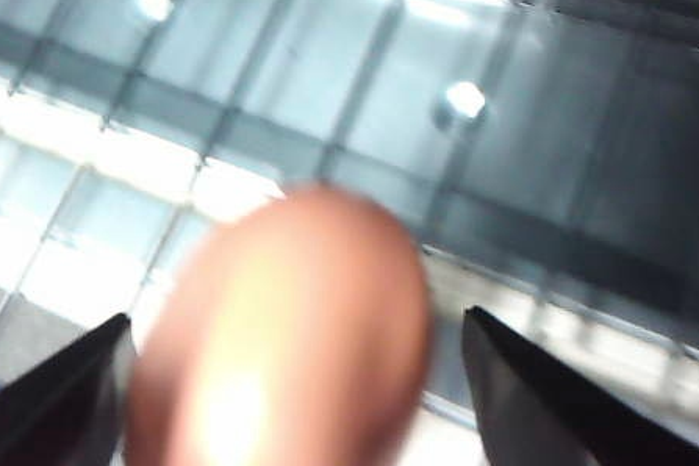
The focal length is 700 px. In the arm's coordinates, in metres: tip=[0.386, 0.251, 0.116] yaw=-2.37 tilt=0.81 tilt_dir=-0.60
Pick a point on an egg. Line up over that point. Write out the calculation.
Egg: pixel (279, 372)
Where the gripper would land: (302, 332)
Offset right in the picture ≈ 0.002 m
Offset up in the picture ≈ -0.010 m
Picture right, in the arm's axes = (cos(yaw), sin(yaw)) = (cos(-2.37), sin(-2.37)) = (-0.717, -0.697)
Picture up, in the arm's axes = (-sin(yaw), cos(yaw)) = (0.697, -0.717)
Move = offset right * picture right + offset up * picture up = 0.002 * (-0.717, -0.697) + (-0.010) * (0.697, -0.717) = (-0.008, 0.006) m
Target = tip + move = (0.386, 0.251) + (-0.008, 0.006) = (0.378, 0.257) m
Distance to move = sqrt((-0.008)^2 + 0.006^2) = 0.010 m
Lined up before the move (within 0.02 m)? 0.010 < 0.02, so yes
